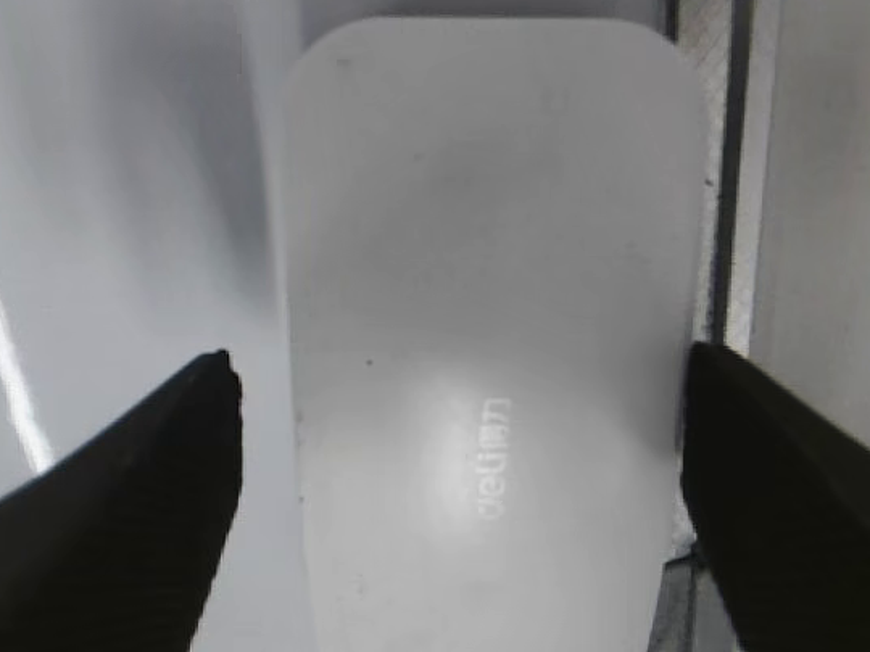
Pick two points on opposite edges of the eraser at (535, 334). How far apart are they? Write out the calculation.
Real span ≈ 6.4 cm
Edge pixels: (290, 334), (690, 334)
Span in pixels = 690 - 290 = 400 px
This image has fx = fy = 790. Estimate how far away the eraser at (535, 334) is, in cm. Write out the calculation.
Distance = focal length × real span / span in pixels = 790 × 6.4 / 400 = 12.6 cm
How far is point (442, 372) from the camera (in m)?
0.127
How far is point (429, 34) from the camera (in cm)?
11.7
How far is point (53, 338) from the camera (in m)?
0.162
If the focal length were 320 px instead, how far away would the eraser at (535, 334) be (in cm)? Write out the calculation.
Distance = focal length × real span / span in pixels = 320 × 6.4 / 400 = 5.1 cm
